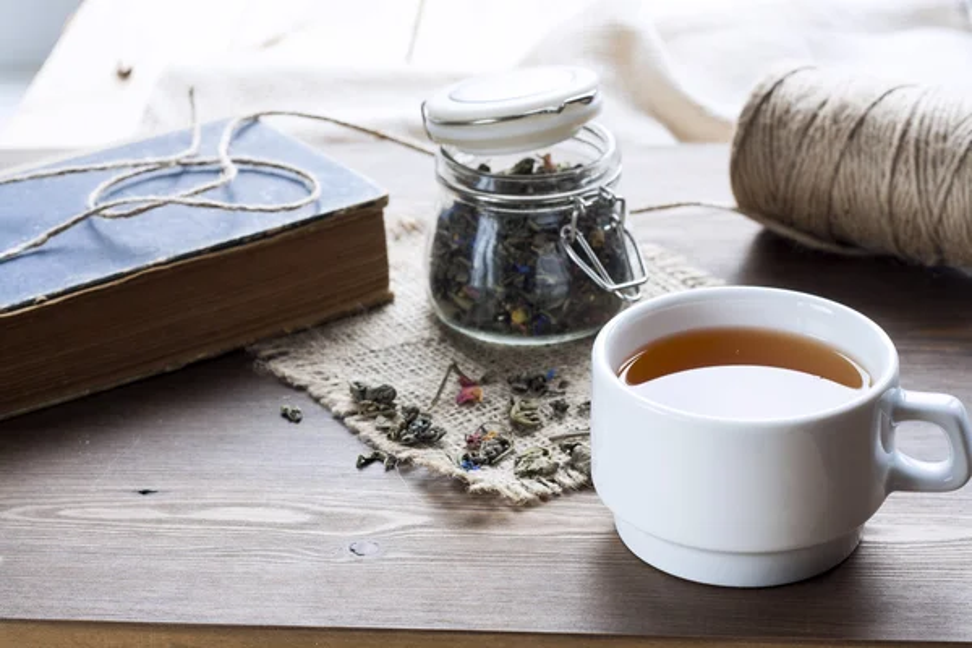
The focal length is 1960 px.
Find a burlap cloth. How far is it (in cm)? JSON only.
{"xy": [426, 362], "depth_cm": 75.5}
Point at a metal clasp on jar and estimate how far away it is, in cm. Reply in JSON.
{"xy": [592, 256], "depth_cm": 73.9}
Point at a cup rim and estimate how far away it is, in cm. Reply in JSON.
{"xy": [744, 289], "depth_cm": 65.2}
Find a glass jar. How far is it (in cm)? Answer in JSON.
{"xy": [532, 242], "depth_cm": 74.4}
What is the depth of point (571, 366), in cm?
74.4
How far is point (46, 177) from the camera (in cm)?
80.6
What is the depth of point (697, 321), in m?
0.652
